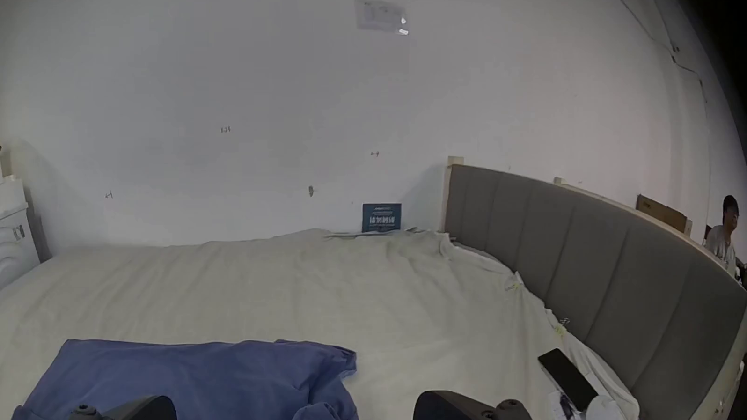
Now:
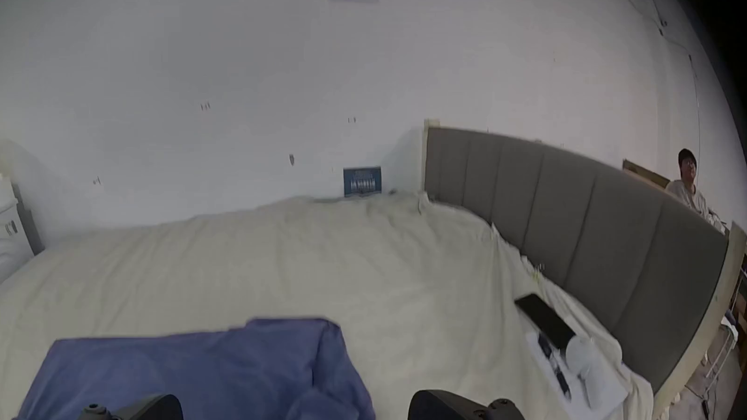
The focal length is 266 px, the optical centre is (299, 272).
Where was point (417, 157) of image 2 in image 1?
[438, 195]
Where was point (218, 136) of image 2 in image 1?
[237, 161]
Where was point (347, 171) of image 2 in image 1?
[366, 206]
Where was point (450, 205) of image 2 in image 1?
[473, 249]
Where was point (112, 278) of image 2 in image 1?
[116, 301]
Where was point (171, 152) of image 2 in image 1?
[187, 173]
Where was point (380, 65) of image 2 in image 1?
[406, 98]
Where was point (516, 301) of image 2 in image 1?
[540, 358]
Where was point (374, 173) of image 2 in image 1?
[394, 210]
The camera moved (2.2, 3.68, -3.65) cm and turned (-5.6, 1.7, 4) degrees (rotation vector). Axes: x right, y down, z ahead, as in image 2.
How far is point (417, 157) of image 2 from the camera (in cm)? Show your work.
Same point in image 1: (438, 195)
Lens distortion: too large to triangulate
Depth by eye ~ 109.9 cm
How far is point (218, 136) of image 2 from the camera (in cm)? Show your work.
Same point in image 1: (237, 161)
Lens distortion: too large to triangulate
Depth by eye ~ 101.3 cm
